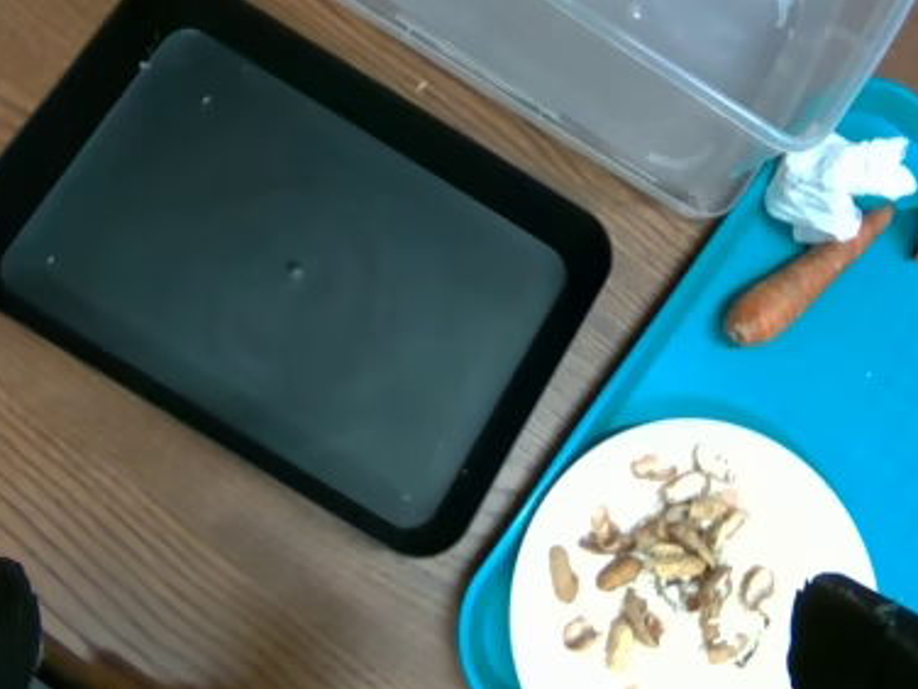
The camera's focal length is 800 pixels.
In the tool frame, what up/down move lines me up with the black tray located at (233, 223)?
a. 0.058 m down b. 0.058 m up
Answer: a. 0.058 m down
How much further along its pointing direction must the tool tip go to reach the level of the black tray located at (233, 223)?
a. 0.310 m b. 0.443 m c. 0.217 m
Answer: a. 0.310 m
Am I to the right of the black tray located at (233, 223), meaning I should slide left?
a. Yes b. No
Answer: a. Yes
